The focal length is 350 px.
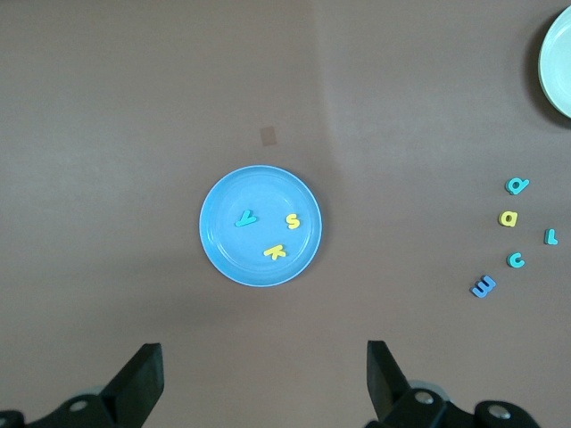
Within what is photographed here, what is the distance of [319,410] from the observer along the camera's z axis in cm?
60.9

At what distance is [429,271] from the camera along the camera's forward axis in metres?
0.583

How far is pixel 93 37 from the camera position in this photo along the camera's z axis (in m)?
0.557

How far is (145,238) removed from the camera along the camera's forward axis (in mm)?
587

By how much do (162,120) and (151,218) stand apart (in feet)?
0.535

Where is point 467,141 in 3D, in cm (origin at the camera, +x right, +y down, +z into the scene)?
(29.2, -12.5, 56.1)

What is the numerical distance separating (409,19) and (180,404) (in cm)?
75.8

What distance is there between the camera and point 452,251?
22.79 inches

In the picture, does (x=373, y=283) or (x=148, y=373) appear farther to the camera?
(x=373, y=283)

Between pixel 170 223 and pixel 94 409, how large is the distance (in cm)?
50.5

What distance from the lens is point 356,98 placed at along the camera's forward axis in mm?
559

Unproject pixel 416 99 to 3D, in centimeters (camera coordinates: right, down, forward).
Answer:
(20.7, -19.2, 55.7)

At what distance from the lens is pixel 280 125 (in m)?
0.565

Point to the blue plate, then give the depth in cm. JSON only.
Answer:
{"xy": [250, 192], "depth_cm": 57.1}

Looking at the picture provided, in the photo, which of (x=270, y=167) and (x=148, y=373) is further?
(x=270, y=167)

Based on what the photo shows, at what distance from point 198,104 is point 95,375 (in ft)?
1.671

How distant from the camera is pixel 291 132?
56.6cm
